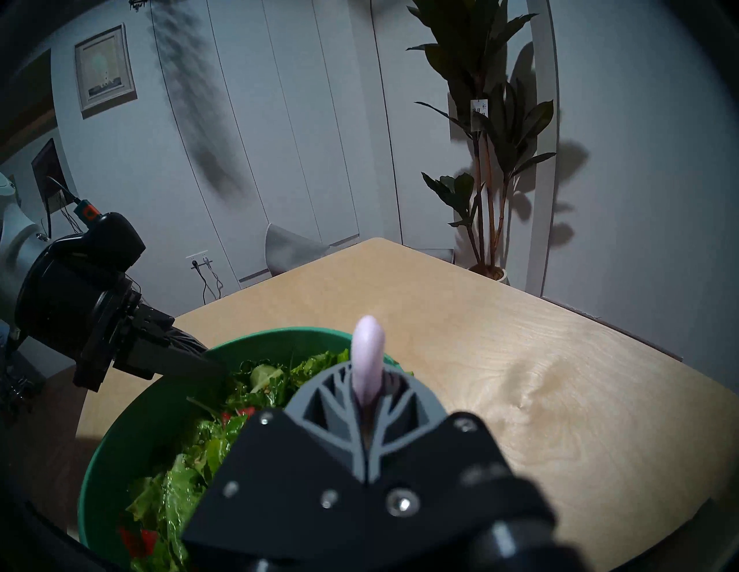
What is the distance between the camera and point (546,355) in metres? About 0.27 metres
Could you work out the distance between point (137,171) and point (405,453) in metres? About 2.38 metres
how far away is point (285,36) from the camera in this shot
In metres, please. About 1.80 metres
